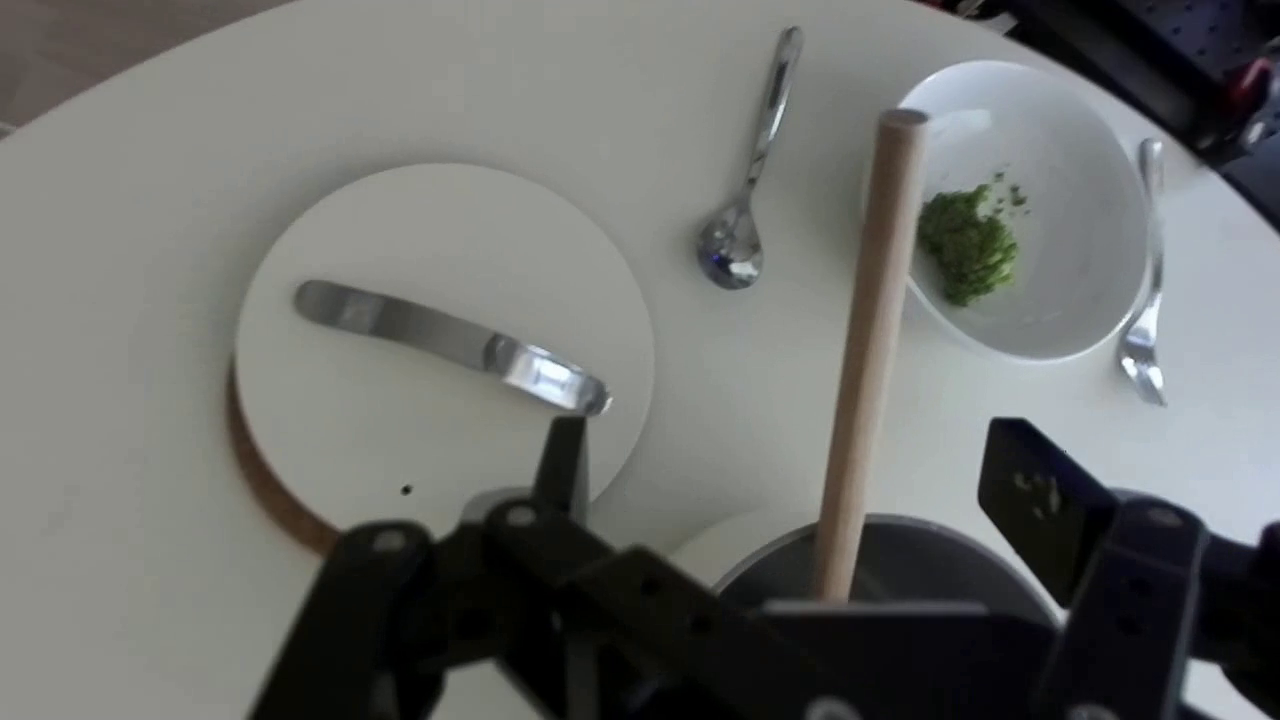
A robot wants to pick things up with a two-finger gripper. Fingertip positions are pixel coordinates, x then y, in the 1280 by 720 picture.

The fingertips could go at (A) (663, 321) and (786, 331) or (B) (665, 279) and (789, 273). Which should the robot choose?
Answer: B

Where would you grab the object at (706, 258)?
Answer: [[677, 248], [774, 253]]

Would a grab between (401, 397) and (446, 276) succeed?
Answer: Yes

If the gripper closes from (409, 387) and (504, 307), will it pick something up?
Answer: Yes

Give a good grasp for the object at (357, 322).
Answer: [[435, 386], [465, 306]]

